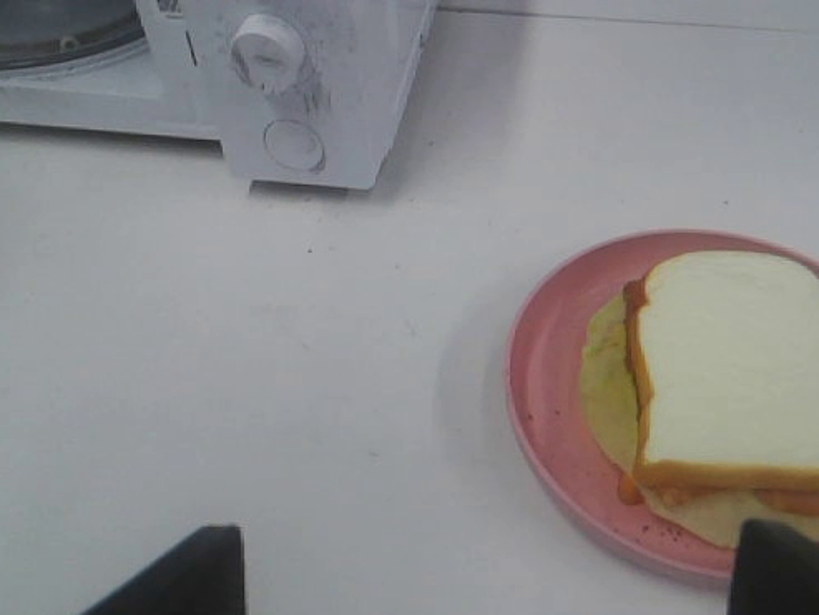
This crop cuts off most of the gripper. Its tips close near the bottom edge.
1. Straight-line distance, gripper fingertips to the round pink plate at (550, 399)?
Approx. 31.4 centimetres
